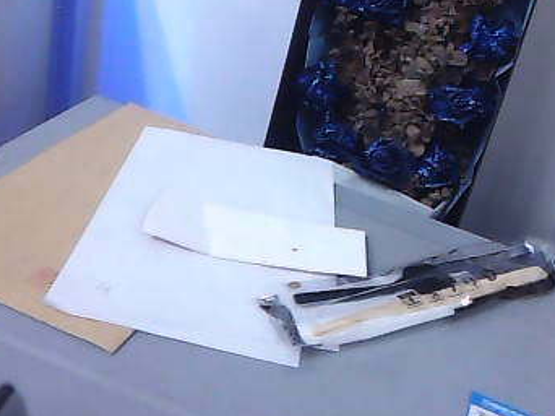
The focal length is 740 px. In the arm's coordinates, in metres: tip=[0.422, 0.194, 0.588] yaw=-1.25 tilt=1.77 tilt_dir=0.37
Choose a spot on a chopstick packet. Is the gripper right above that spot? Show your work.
Chopstick packet: pixel (419, 290)
Going straight down, the gripper lands: below the image
Offset right in the image ≈ 0.072 m
Offset up in the image ≈ 0.323 m
Image right, in the arm's axes = (cos(yaw), sin(yaw)) = (cos(-1.25), sin(-1.25)) = (0.315, -0.949)
Image up, in the arm's axes = (-sin(yaw), cos(yaw)) = (0.949, 0.315)
Move = offset right · image right + offset up · image up = 0.072 · (0.315, -0.949) + 0.323 · (0.949, 0.315) = (0.329, 0.033) m
New position = tip + move = (0.422, 0.194) + (0.329, 0.033) = (0.751, 0.227) m
Length of the move = √(0.329² + 0.033²) = 0.331 m
Lined up (within 0.02 m)? 0.331 ≥ 0.02, so no
